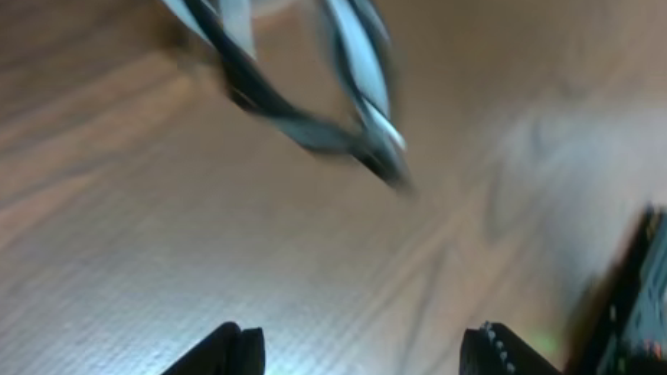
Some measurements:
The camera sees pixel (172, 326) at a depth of 236 millimetres.
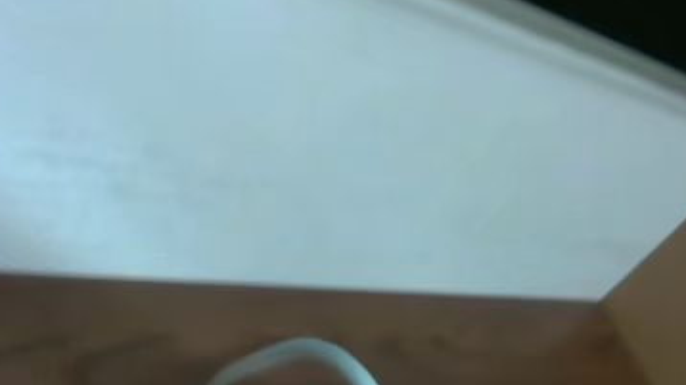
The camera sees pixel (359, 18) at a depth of 483 millimetres.
